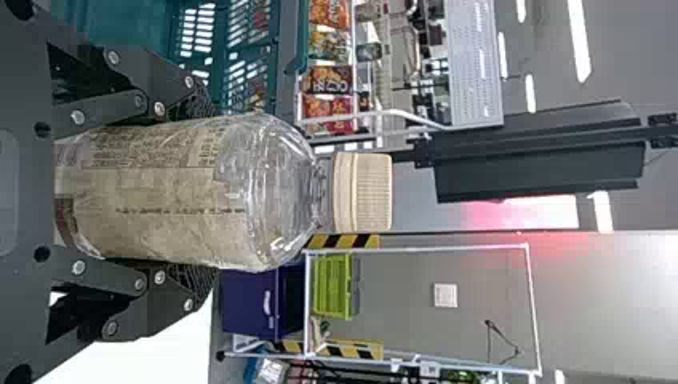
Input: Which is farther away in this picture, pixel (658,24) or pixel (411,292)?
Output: pixel (658,24)
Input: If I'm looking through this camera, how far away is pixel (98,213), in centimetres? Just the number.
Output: 12.9
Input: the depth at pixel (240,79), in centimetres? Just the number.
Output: 51.0
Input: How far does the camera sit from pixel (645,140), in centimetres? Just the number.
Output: 114.8
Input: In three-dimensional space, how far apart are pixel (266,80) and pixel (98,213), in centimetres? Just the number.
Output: 41.6
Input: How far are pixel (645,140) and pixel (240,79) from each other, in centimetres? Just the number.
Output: 132.1
